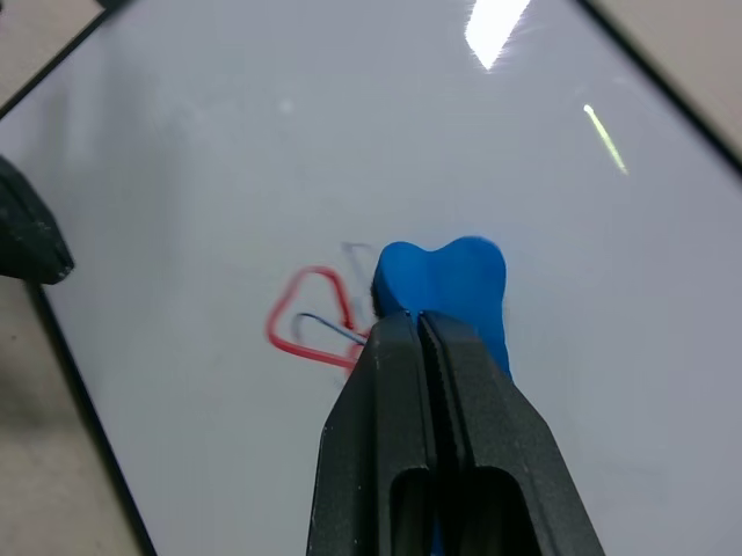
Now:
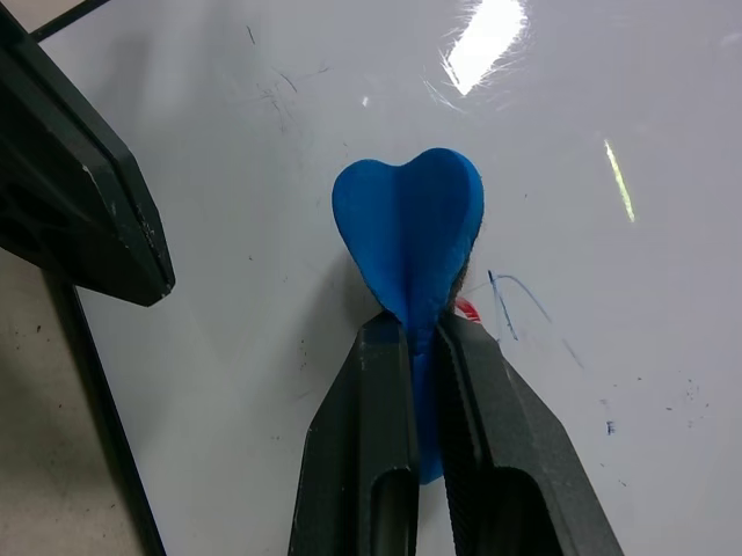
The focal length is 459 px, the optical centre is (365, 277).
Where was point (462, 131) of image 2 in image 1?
[330, 113]
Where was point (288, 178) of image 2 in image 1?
[194, 179]
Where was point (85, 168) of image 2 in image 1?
out of view
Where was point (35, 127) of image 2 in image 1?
out of view
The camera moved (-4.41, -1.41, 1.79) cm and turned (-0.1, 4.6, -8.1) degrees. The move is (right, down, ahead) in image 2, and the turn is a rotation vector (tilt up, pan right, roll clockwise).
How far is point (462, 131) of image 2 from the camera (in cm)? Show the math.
Match in image 1: (330, 113)
Lens distortion: small
Corrected for the turn = (330, 113) rotated by (0.1, -4.6, 8.1) degrees = (317, 105)
Disparity in x = 317 - 462 = -145 px
Pixels from centre = 317 - 365 = -48 px
Depth = (focal length · move right - pixels from centre · move ahead) / disparity = (459 · (-4.41) - (-48) · 1.79) / (-145) = (-2024.19 - (-85.92)) / (-145) = -1938.27 / (-145) = 13.4 cm
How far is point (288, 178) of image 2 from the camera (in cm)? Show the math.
Match in image 1: (194, 179)
Lens distortion: small
Corrected for the turn = (194, 179) rotated by (0.1, -4.6, 8.1) degrees = (167, 148)
Disparity in x = 167 - 288 = -121 px
Pixels from centre = 167 - 365 = -198 px
Depth = (focal length · move right - pixels from centre · move ahead) / disparity = (459 · (-4.41) - (-198) · 1.79) / (-121) = (-2024.19 - (-354.42)) / (-121) = -1669.77 / (-121) = 13.8 cm
